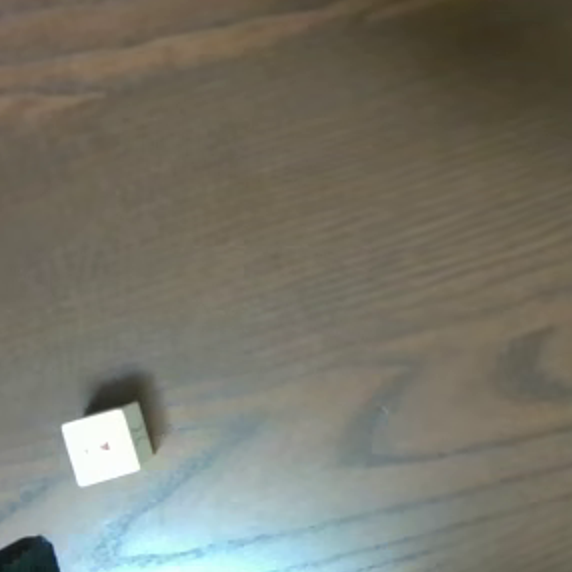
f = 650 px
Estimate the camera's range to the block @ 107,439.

~302 millimeters

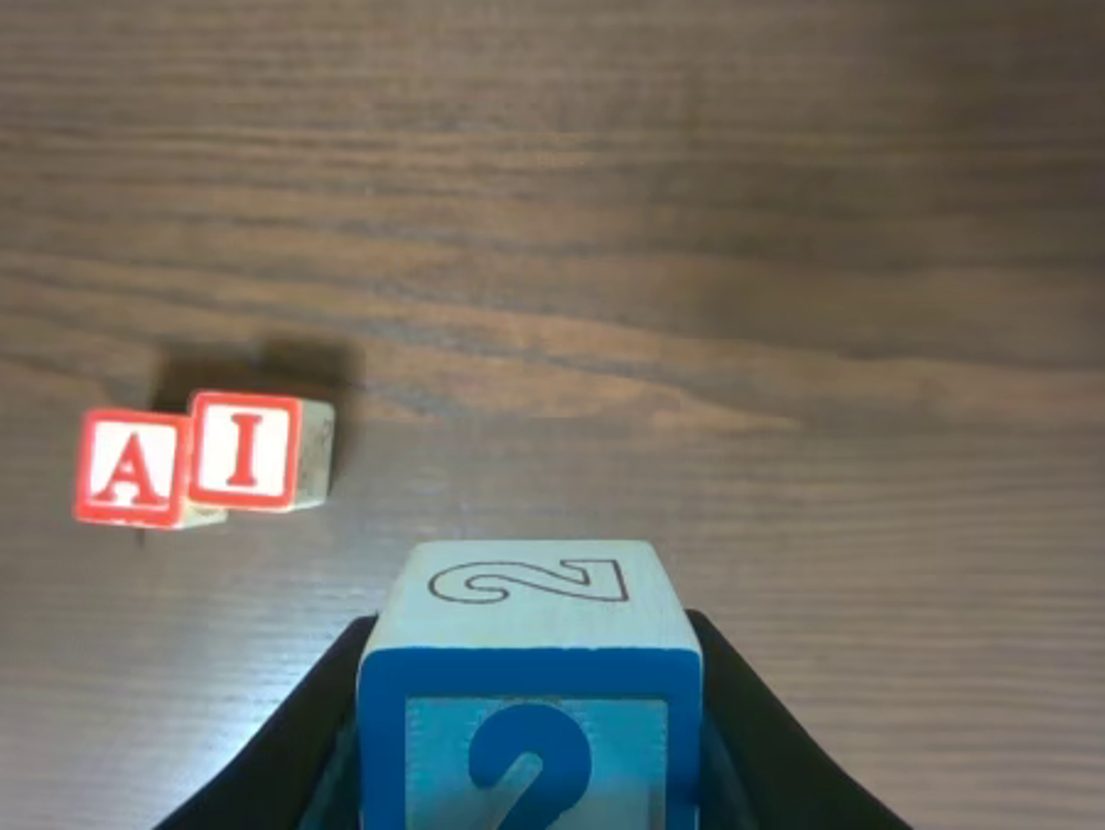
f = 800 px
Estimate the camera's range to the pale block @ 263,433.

~209 millimeters

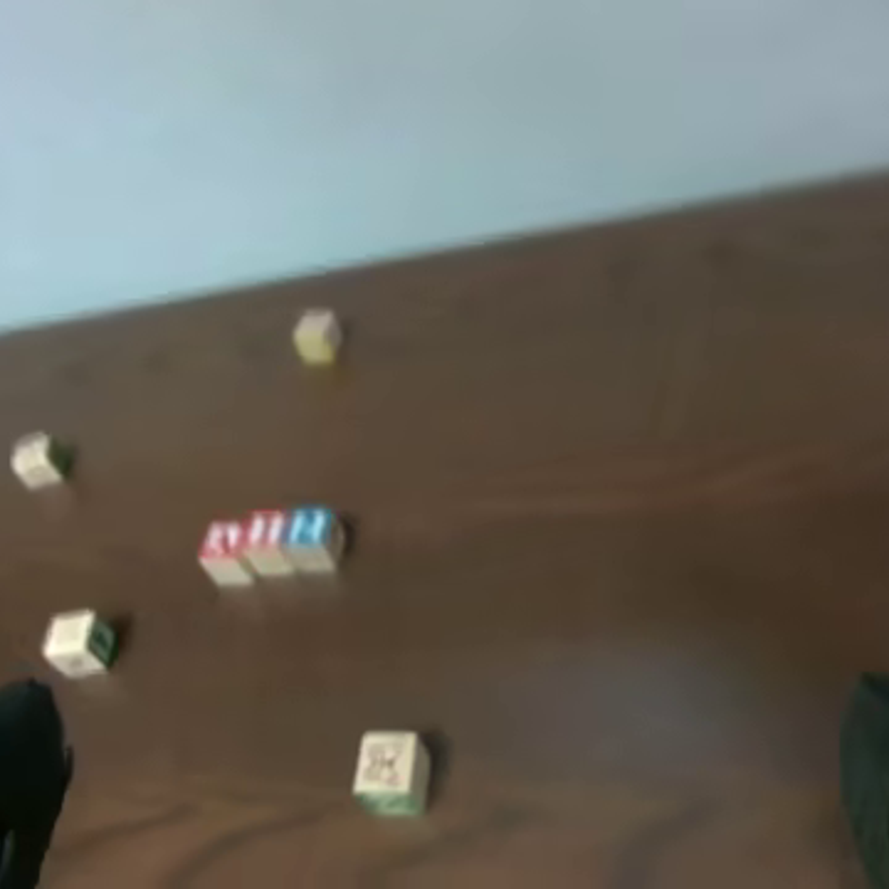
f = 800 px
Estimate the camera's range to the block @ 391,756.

~406 millimeters

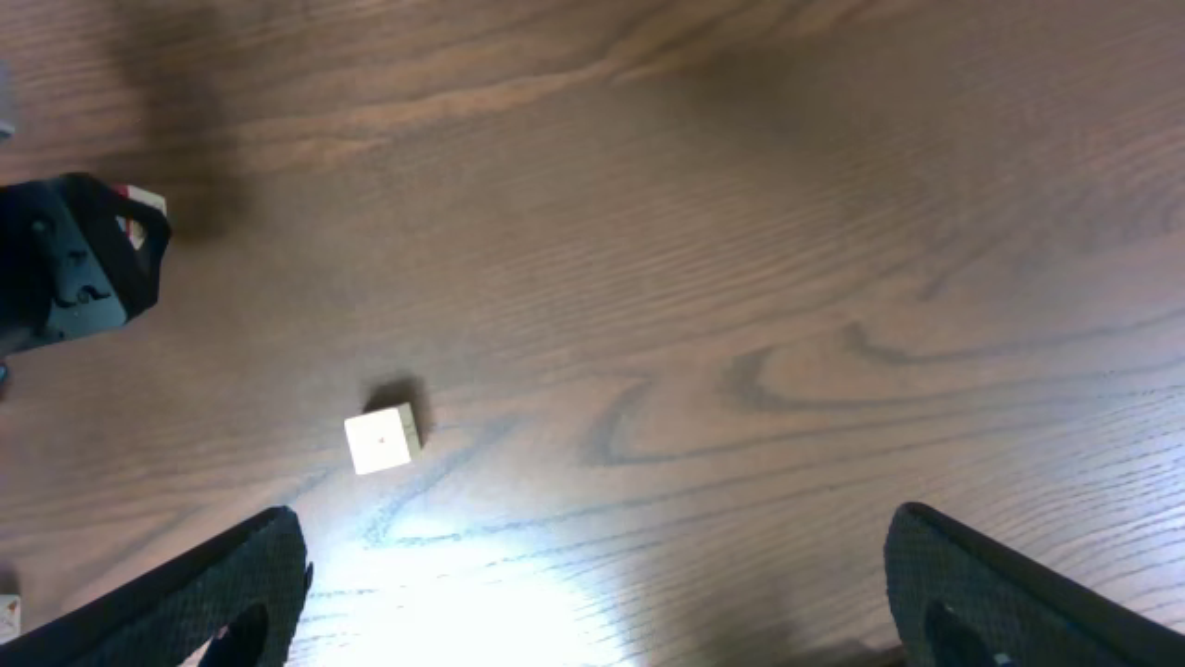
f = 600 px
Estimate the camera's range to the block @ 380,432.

~325 millimeters

